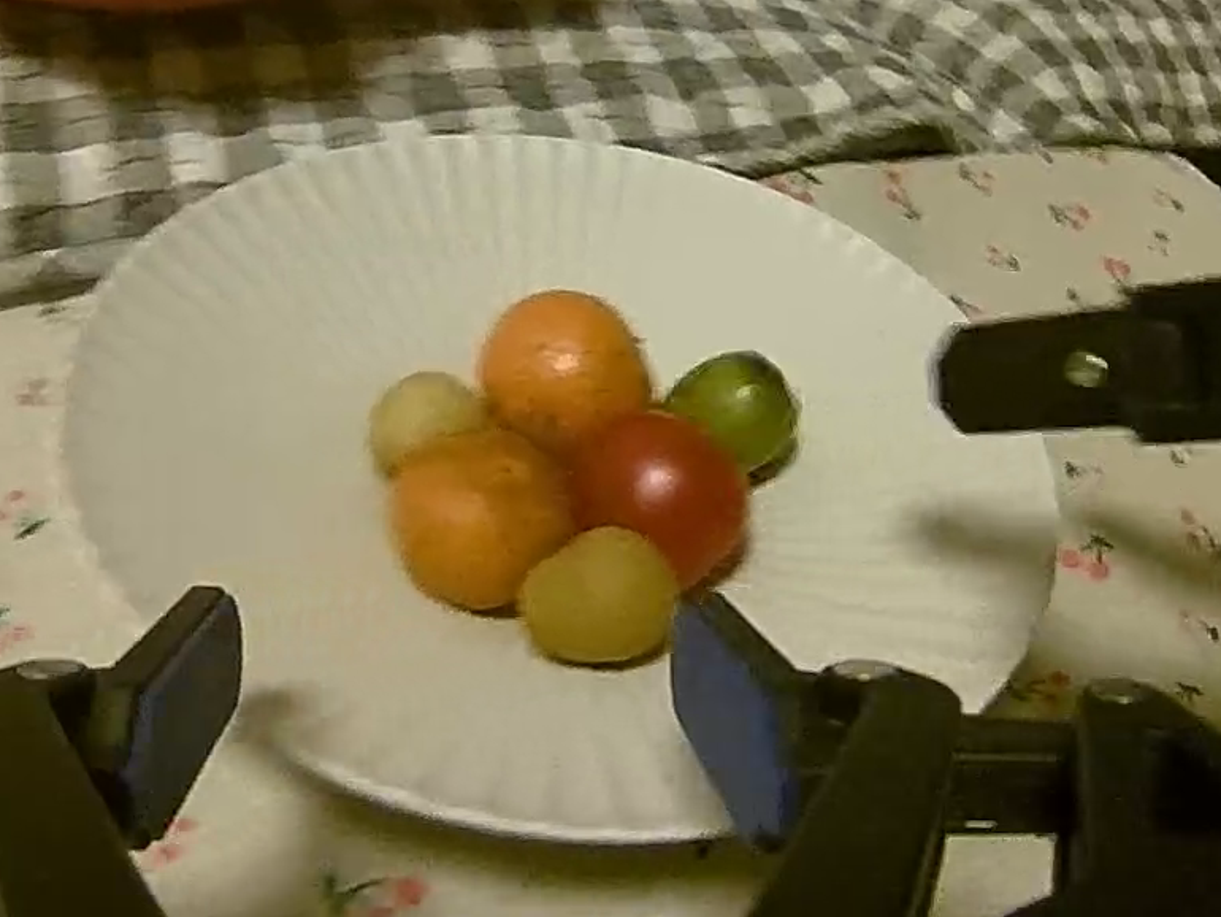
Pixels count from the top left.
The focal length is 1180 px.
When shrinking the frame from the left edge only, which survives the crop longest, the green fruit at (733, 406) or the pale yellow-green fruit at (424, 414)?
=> The green fruit.
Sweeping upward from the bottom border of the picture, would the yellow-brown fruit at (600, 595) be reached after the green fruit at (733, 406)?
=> No.
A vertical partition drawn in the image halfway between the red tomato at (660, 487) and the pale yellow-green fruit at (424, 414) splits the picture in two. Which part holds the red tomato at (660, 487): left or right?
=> Right.
